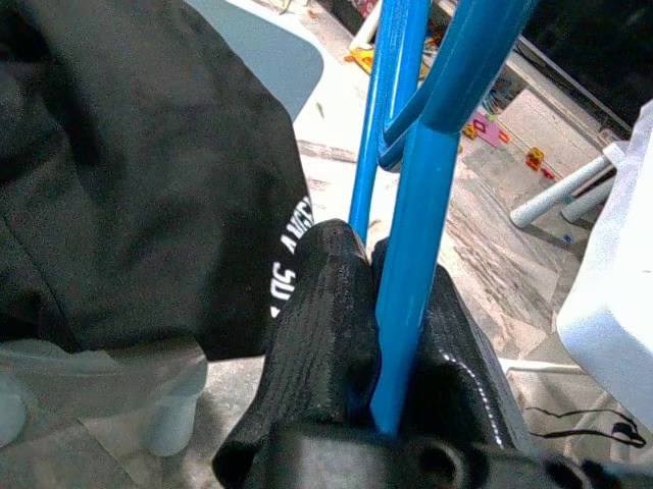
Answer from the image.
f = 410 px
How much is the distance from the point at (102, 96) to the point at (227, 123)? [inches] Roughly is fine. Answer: 3
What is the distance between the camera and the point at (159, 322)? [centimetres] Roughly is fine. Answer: 18
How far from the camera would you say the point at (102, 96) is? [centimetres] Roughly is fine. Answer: 21
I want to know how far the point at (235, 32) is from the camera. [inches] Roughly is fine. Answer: 17
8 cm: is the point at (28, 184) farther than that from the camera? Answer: Yes
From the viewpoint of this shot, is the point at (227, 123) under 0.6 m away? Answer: Yes
